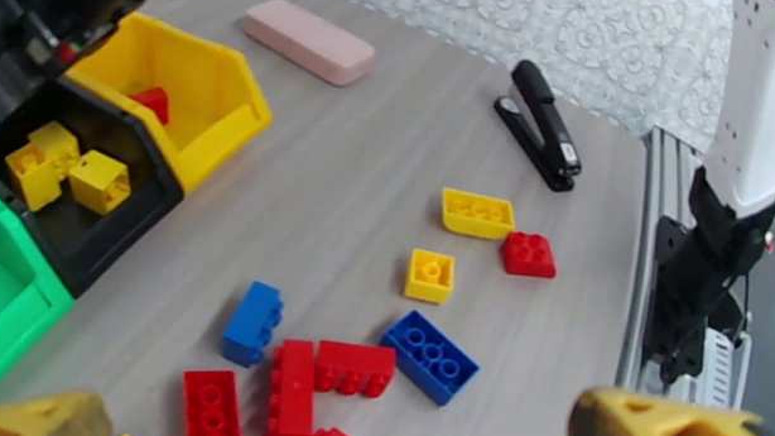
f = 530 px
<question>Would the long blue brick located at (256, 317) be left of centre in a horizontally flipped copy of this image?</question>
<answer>No</answer>
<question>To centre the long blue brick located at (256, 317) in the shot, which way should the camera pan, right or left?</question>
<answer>Left</answer>
